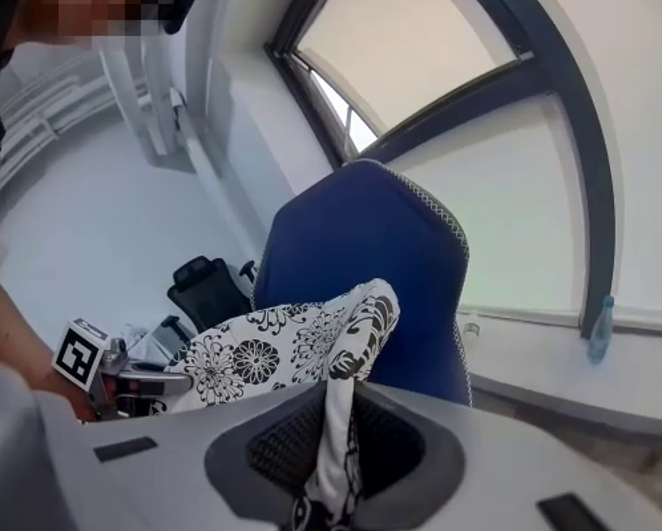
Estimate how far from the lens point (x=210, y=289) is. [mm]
Approximately 1343 mm
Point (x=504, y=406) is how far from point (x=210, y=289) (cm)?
Approximately 168.8 cm
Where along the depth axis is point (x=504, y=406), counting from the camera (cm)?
Approximately 36.4 cm
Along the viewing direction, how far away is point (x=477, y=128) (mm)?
Approximately 449 mm
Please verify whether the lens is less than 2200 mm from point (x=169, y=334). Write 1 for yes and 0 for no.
1
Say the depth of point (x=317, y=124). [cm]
Approximately 84.8 cm
